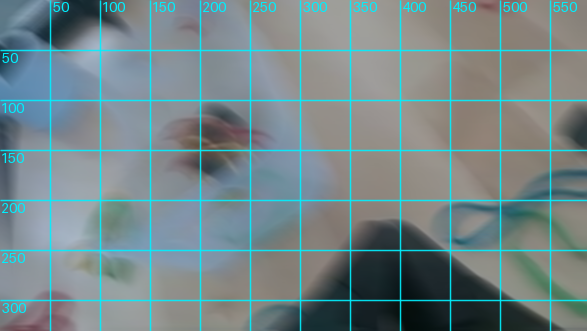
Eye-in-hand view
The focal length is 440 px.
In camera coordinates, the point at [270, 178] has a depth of 26.0 centimetres.
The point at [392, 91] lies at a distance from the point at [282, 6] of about 17.9 centimetres.
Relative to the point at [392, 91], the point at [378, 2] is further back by 5.3 centimetres.
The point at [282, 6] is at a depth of 43.2 centimetres.
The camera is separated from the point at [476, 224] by 23.3 centimetres.
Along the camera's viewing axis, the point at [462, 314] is 6.0 centimetres out.
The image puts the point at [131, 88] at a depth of 50.9 centimetres.
